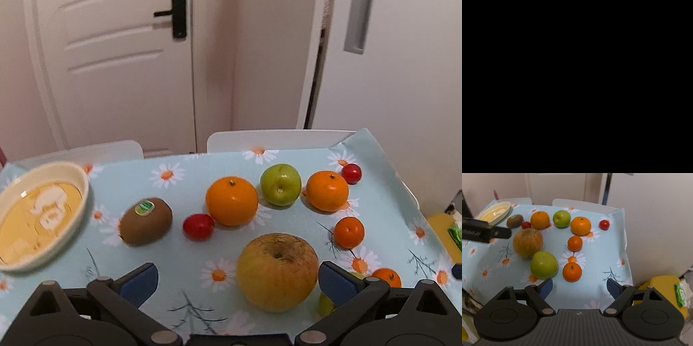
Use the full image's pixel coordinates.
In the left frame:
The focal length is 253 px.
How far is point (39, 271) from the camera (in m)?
0.233
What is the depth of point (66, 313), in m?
0.064
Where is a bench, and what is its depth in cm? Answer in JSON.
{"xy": [188, 261], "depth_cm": 26.4}
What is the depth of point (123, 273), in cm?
24.8
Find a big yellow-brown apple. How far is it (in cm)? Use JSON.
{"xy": [278, 271], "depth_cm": 19.3}
